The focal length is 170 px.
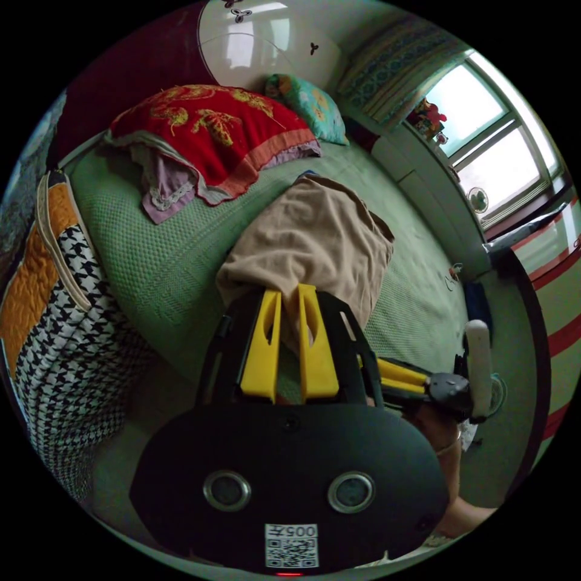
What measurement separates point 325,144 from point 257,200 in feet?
2.554

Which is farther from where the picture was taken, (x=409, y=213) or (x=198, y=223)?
(x=409, y=213)

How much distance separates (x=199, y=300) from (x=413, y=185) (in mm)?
1982

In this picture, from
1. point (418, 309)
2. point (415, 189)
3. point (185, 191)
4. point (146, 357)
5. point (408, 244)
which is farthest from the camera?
point (415, 189)

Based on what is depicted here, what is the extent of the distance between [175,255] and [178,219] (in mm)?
73

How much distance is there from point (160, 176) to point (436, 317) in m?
1.056

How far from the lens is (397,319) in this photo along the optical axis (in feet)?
1.484

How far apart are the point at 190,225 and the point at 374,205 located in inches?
29.49

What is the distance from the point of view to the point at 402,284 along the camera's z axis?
0.521 metres

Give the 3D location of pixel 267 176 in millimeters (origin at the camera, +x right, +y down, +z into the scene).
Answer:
(-72, -327, 399)

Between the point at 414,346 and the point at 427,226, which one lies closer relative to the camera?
the point at 414,346

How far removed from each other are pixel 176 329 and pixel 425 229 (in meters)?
1.738

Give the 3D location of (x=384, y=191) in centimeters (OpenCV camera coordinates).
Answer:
(57.0, -65.0, 86.1)

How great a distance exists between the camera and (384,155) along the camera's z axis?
3.791 feet

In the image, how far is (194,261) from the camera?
0.816 feet

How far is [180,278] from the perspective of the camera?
23.2cm

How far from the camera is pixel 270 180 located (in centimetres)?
39.9

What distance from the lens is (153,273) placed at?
8.32 inches

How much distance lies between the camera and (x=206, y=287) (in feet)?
0.817

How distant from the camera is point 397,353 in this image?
418 mm

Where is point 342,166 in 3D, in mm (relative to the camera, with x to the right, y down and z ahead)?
(252, -653, 695)

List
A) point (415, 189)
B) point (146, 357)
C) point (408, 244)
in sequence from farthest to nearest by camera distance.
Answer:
point (415, 189), point (408, 244), point (146, 357)

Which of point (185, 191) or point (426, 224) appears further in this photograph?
point (426, 224)
